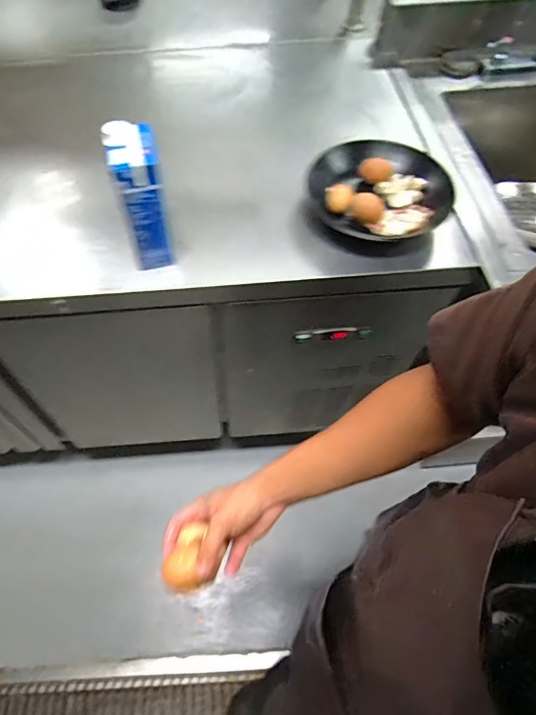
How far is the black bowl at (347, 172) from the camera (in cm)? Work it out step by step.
Opposite edges: (307, 192), (455, 193)
Real span: about 25.3 cm
Span in pixels = sqrt((455 - 307)^2 + (193 - 192)^2) = 148 px
Focal length: about 460 px
Depth = focal length * real span / span in pixels = 460 * 25.3 / 148 = 78.6 cm
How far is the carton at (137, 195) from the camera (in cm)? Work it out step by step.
Opposite edges: (124, 120), (156, 269)
Real span: about 22.8 cm
Span in pixels = sqrt((156 - 124)^2 + (269 - 120)^2) = 152 px
Depth = focal length * real span / span in pixels = 460 * 22.8 / 152 = 69.0 cm
